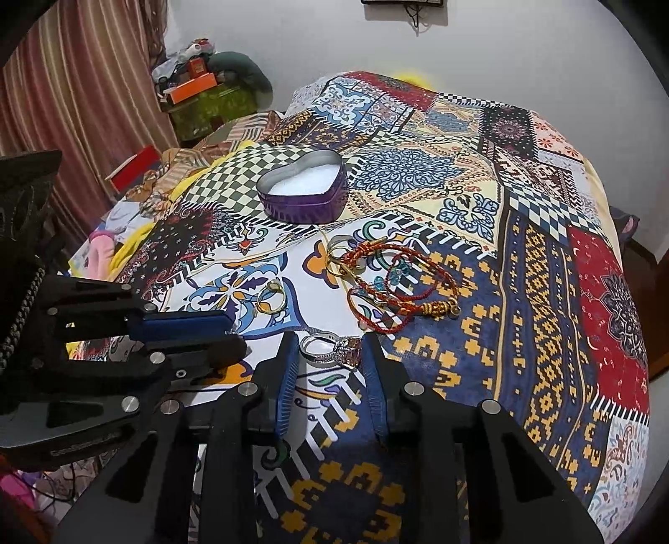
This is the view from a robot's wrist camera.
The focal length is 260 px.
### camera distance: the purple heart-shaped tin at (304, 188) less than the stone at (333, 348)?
Nope

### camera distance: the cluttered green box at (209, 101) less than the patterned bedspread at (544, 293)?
Nope

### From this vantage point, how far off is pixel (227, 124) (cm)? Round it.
98 centimeters

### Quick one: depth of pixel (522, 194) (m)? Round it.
0.21 meters

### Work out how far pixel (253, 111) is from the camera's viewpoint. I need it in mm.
1474 millimeters

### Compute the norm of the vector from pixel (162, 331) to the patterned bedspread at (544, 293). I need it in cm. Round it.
25 centimeters

